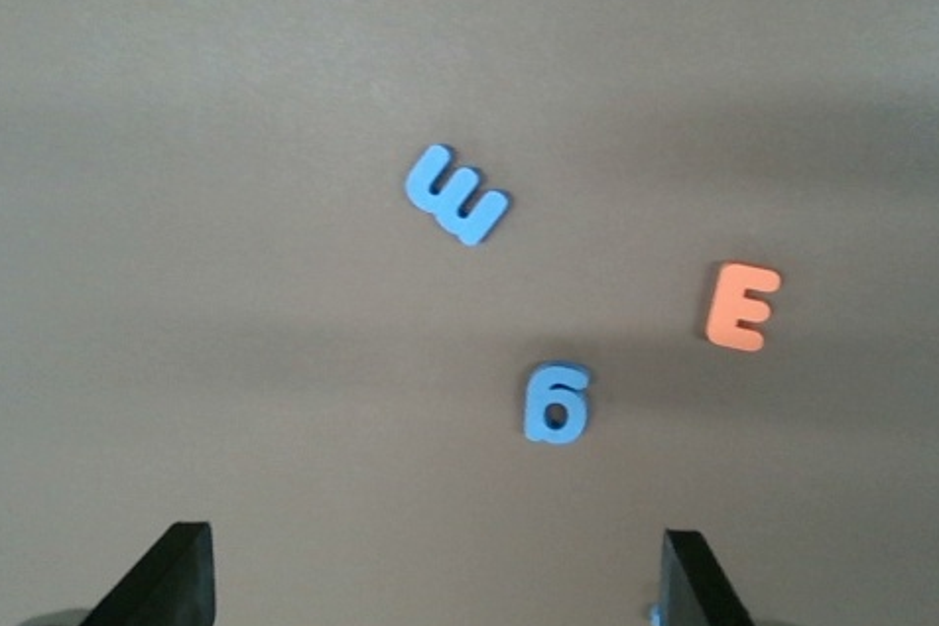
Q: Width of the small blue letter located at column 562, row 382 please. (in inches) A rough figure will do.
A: 1 in.
